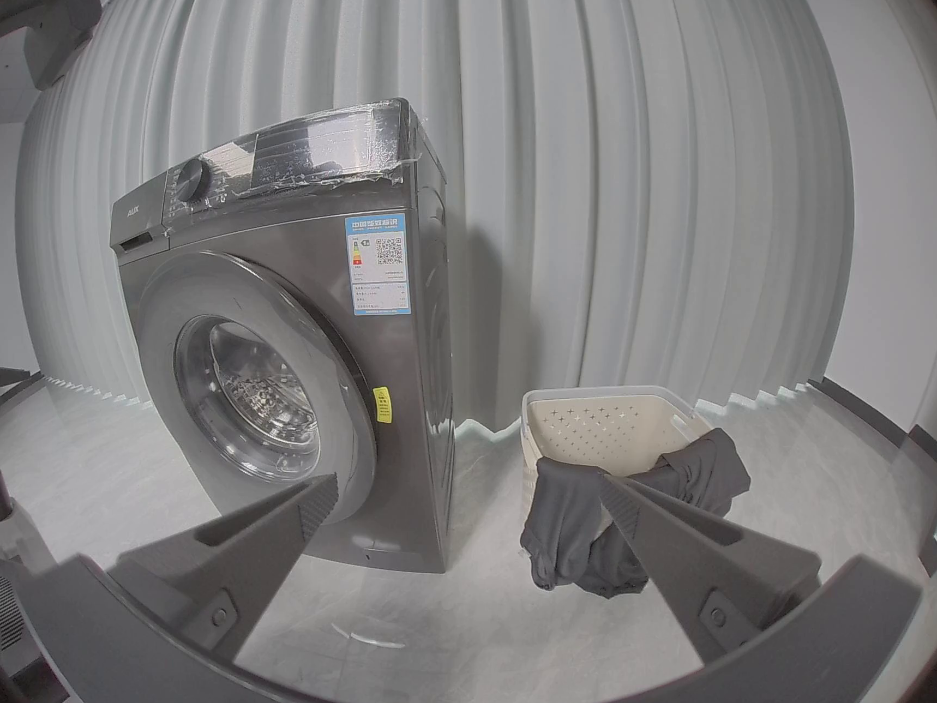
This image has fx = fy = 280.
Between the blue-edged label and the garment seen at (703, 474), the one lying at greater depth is the garment.
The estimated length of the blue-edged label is 10.8 centimetres.
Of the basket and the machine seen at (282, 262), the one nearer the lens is the machine.
